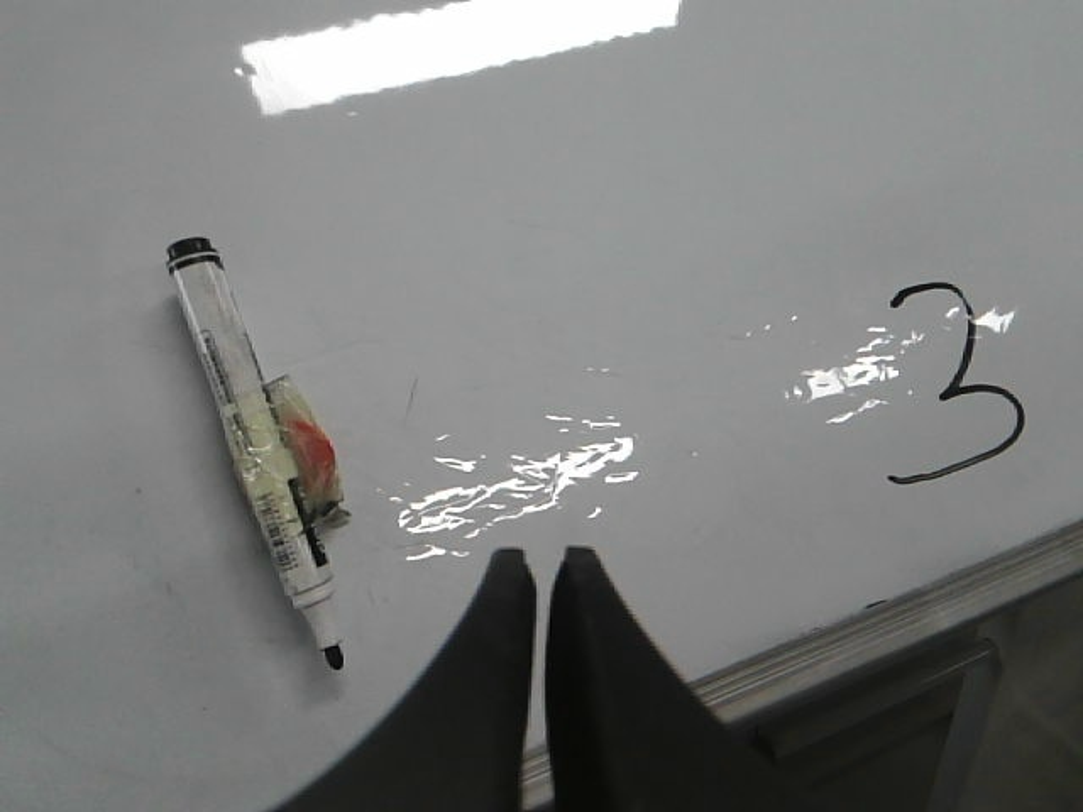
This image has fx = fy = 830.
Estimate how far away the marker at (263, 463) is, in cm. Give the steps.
Actual size ≈ 13.7 cm
Endpoints: (182, 241), (339, 668)
Size in the image = √((339 − 182)² + (668 − 241)²) = 455 px
Depth = focal length × actual size / size in the image = 830 × 13.7 / 455 = 25.0 cm
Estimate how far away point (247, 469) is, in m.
0.251
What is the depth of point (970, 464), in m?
0.340
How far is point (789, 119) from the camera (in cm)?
33.7
